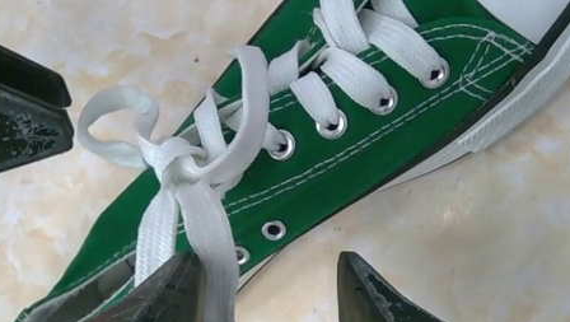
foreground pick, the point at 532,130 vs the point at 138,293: The point at 138,293.
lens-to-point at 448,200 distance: 20.9 centimeters.
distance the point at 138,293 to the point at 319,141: 8.4 centimeters.
